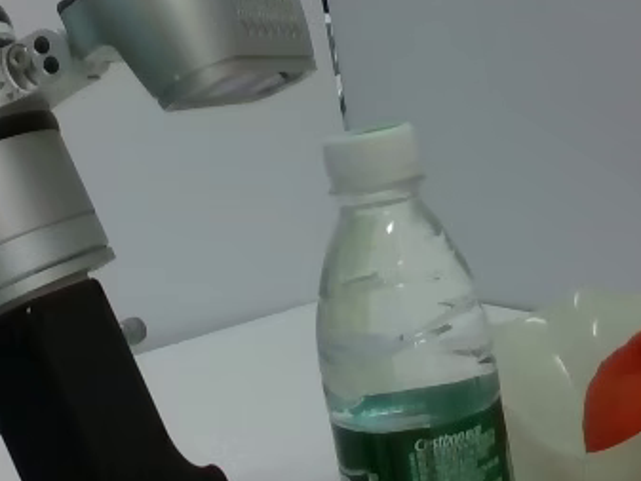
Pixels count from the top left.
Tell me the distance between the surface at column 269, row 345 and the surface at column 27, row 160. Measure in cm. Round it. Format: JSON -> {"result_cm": 53}
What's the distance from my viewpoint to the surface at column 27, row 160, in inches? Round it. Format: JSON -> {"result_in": 13}
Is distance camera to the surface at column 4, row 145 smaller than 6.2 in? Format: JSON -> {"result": false}
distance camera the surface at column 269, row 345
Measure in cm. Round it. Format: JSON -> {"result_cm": 85}
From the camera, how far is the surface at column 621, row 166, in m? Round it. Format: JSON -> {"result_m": 0.71}
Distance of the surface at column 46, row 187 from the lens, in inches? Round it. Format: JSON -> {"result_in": 13}
